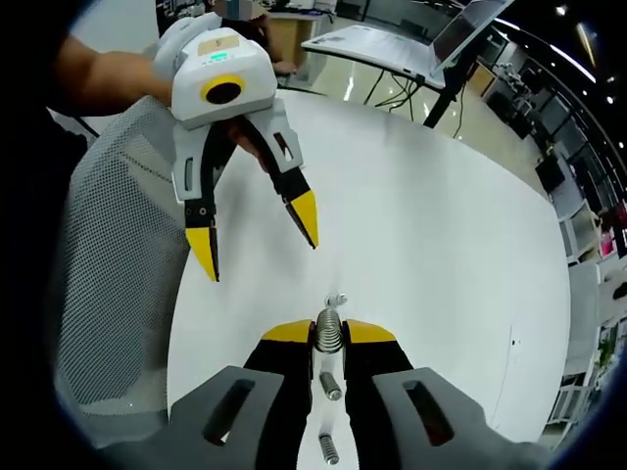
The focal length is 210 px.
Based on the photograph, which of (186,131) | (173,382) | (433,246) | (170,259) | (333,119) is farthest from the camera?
(333,119)

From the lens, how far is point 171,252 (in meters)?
0.24

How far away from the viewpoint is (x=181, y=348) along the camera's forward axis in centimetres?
18.3

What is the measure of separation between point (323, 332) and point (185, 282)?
202 millimetres

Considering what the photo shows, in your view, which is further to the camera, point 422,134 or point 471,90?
point 471,90

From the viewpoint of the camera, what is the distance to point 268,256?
24.6 cm

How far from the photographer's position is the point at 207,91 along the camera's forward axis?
8.5 centimetres

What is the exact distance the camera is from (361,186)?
30.7 cm

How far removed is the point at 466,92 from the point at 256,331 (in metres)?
4.75

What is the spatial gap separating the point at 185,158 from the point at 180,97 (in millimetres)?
55

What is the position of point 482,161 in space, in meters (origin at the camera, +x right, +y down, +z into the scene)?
(0.436, -0.195, 0.411)

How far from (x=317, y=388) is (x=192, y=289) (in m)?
0.19

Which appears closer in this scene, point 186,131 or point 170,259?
point 186,131

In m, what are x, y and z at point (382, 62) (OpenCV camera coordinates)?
(0.101, -0.281, 0.244)

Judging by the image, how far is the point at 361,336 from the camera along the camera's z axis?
0.287 feet

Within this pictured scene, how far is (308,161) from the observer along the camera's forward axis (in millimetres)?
313

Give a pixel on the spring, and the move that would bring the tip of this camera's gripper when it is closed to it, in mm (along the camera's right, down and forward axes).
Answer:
(328,331), offset (0, -5, -15)

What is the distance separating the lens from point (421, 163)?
354mm
